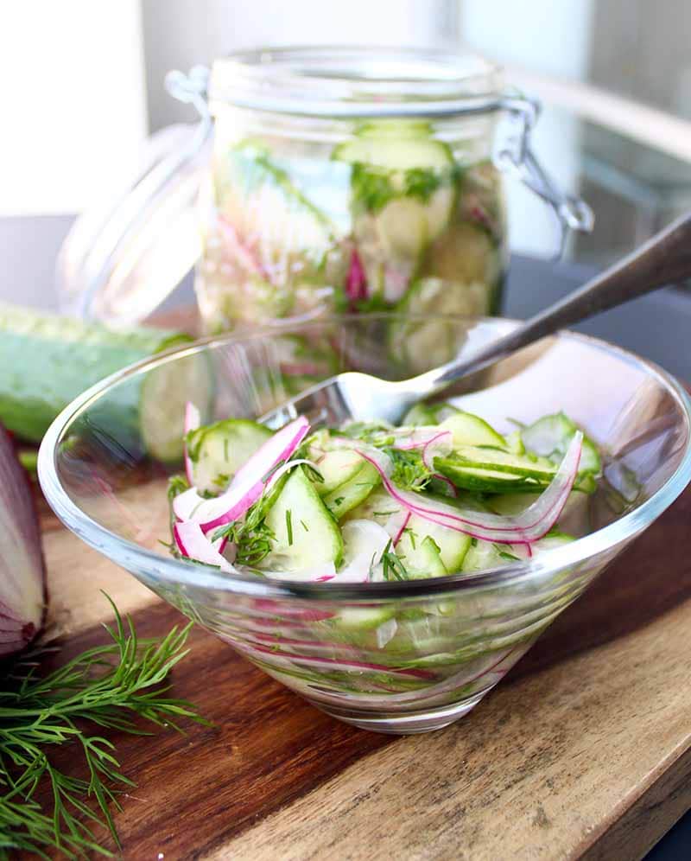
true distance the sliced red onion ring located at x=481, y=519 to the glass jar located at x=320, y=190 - 0.145 m
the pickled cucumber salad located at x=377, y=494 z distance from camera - 0.389 m
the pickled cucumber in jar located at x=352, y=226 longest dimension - 0.095 m
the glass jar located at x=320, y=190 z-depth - 0.481 m
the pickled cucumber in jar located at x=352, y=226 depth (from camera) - 0.478 m
